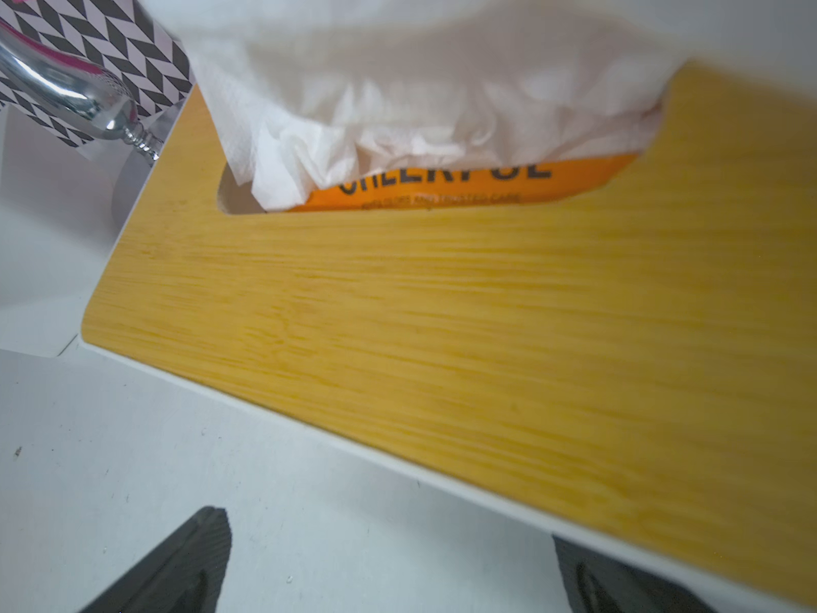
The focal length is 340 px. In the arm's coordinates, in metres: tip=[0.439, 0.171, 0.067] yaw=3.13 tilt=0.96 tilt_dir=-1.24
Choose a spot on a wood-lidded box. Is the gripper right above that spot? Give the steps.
Wood-lidded box: pixel (438, 329)
Going straight down, the gripper lands at: (425, 506)
Gap right in the image: about 0.032 m
Gap up in the image: about 0.033 m
Image right, in the arm's axes = (cos(yaw), sin(yaw)) = (cos(3.13), sin(3.13)) = (-1.000, 0.012)
Image up, in the arm's axes = (-sin(yaw), cos(yaw)) = (-0.012, -1.000)
Move = gap right * image right + gap up * image up = 0.032 * (-1.000, 0.012) + 0.033 * (-0.012, -1.000) = (-0.032, -0.033) m
Target = tip + move = (0.439, 0.171) + (-0.032, -0.033) = (0.407, 0.138) m
Length of the move = sqrt((-0.032)^2 + (-0.033)^2) = 0.046 m
Lined up (within 0.02 m)? 0.046 >= 0.02, so no
